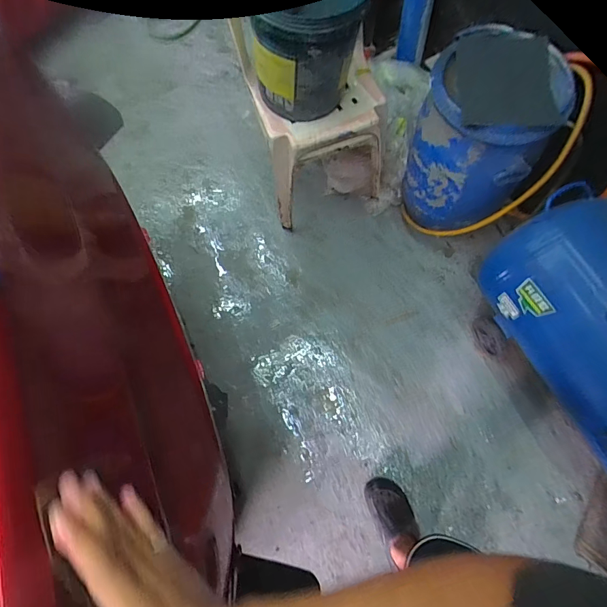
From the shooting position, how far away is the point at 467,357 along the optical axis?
4.468 feet

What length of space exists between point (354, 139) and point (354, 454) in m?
1.01

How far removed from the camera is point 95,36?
1859mm

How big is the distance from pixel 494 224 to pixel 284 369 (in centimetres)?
94.8

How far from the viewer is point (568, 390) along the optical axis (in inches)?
41.05

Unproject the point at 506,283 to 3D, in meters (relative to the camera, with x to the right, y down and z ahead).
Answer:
(0.559, -0.055, 1.061)

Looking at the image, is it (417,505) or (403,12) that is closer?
(417,505)

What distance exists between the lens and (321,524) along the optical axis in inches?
47.01

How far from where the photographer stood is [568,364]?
1.04 m

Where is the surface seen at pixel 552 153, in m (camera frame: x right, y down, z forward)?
(0.772, -0.464, 1.194)

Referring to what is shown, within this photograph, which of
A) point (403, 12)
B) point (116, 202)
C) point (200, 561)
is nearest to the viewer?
point (200, 561)

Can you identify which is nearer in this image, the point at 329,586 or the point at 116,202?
the point at 116,202

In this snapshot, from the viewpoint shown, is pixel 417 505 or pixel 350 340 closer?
pixel 417 505

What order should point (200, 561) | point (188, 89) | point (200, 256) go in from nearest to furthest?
point (200, 561), point (200, 256), point (188, 89)

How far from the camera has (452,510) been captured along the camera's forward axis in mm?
1204

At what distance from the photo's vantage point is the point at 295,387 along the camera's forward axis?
1.34 m

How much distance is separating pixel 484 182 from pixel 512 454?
2.871 ft

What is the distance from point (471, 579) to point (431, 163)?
1.21 metres

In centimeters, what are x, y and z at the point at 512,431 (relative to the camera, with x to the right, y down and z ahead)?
(69.0, 42.1, 127.2)

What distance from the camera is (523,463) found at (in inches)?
49.13

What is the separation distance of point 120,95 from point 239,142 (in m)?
0.63

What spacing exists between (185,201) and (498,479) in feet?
5.10

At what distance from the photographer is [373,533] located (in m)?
1.18
